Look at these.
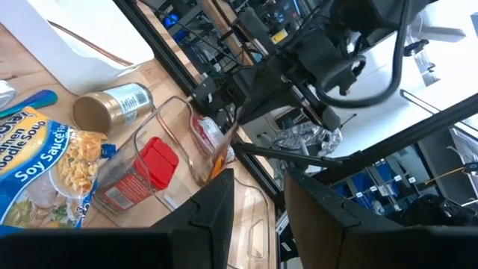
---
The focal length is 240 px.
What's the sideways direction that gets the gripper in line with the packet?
left
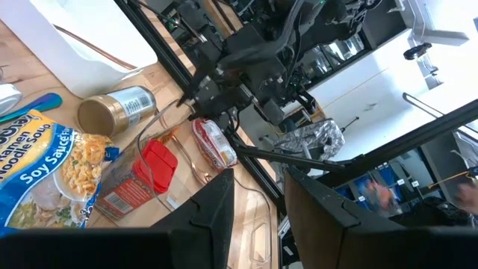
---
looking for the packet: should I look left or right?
left
